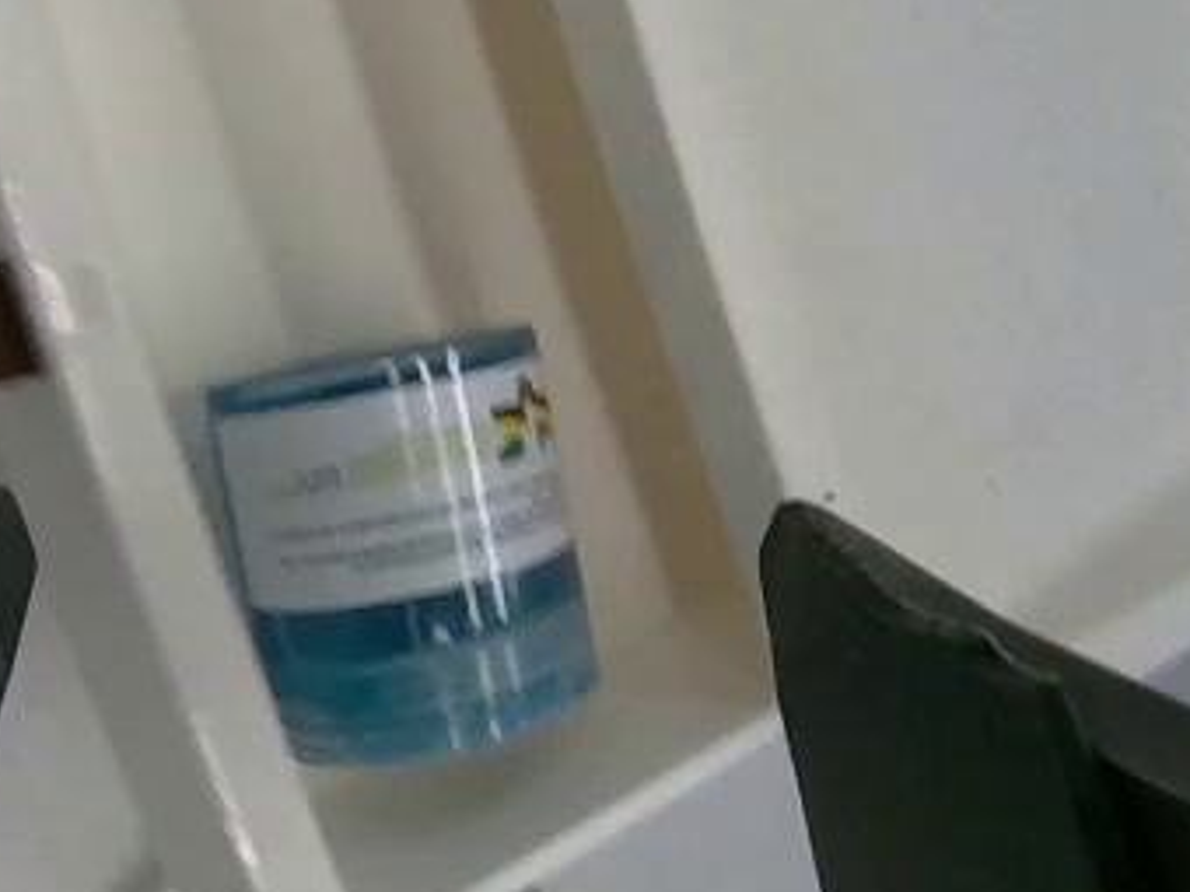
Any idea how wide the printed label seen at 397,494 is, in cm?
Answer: Around 3.4 cm, I'd say.
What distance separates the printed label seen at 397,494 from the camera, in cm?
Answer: I'd say 22.9 cm.
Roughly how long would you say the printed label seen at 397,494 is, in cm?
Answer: Roughly 5.7 cm.
